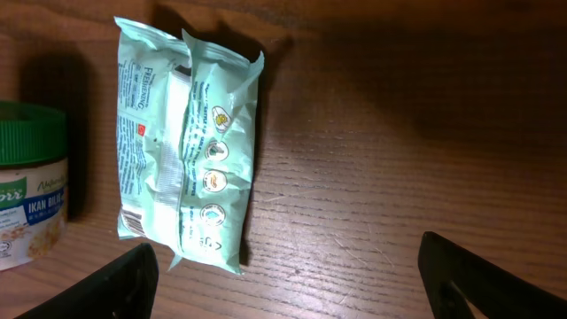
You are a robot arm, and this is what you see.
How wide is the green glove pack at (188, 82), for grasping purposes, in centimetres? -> 7 cm
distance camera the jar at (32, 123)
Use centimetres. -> 15 cm
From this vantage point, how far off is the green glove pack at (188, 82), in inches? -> 5 in
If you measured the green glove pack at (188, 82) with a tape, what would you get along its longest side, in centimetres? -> 11 cm
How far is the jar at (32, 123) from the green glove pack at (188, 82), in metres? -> 0.09 m
